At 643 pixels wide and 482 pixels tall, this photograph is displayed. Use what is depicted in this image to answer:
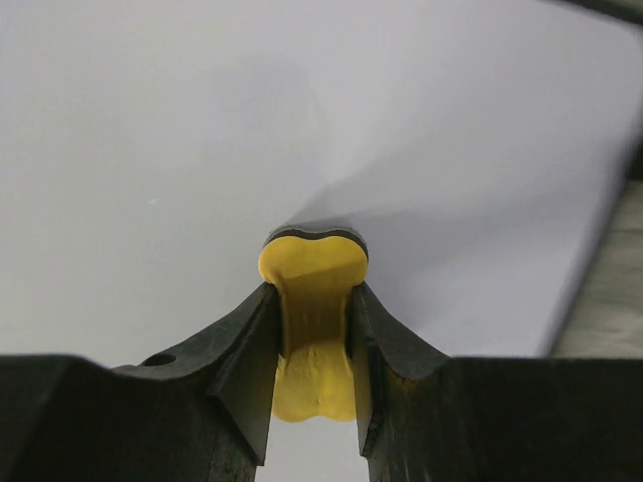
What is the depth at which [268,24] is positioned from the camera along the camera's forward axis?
13.0cm

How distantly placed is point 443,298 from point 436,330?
0.018m

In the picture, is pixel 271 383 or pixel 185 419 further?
pixel 271 383

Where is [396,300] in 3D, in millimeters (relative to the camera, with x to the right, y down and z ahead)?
(30, 28, 177)

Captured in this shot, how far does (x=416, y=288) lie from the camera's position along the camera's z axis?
0.177 metres

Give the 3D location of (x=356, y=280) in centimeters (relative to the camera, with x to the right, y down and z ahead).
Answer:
(0.9, 1.4, 13.2)

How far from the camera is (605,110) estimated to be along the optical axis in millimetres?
170

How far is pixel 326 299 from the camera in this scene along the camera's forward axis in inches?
5.24

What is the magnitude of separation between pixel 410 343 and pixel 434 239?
91 millimetres

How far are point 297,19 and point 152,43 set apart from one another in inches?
1.92

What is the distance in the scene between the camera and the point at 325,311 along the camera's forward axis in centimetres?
13.6

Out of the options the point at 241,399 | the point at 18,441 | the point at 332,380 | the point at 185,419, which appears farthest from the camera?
the point at 332,380

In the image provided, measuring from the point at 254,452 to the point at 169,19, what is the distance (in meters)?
0.131

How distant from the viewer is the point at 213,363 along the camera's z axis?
0.073 metres

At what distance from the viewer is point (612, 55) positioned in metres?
0.163

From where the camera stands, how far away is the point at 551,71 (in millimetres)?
157

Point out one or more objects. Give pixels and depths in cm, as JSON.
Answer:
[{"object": "eraser", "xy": [311, 286], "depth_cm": 13.0}]

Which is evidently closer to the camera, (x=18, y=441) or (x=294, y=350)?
(x=18, y=441)
